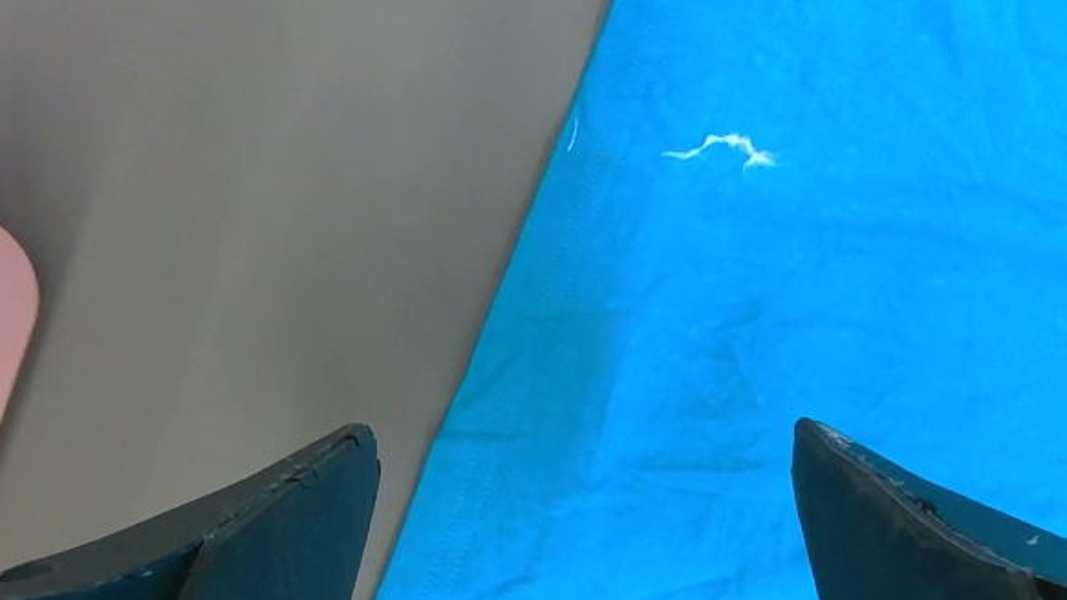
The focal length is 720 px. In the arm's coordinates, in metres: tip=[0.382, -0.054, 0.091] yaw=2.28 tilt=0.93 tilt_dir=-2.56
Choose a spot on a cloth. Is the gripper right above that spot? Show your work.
Cloth: at (886, 242)
Where the gripper would land: (546, 424)
Offset right in the image ≈ 0.110 m
Offset up in the image ≈ 0.057 m
Image right, in the arm's axes = (cos(yaw), sin(yaw)) = (cos(2.28), sin(2.28)) = (-0.651, 0.759)
Image up, in the arm's axes = (-sin(yaw), cos(yaw)) = (-0.759, -0.651)
Move = offset right * image right + offset up * image up = 0.110 * (-0.651, 0.759) + 0.057 * (-0.759, -0.651) = (-0.115, 0.046) m
New position = tip + move = (0.382, -0.054) + (-0.115, 0.046) = (0.267, -0.008) m
Distance to move = sqrt((-0.115)^2 + 0.046^2) = 0.124 m
Lined up (within 0.02 m)? 0.124 >= 0.02, so no
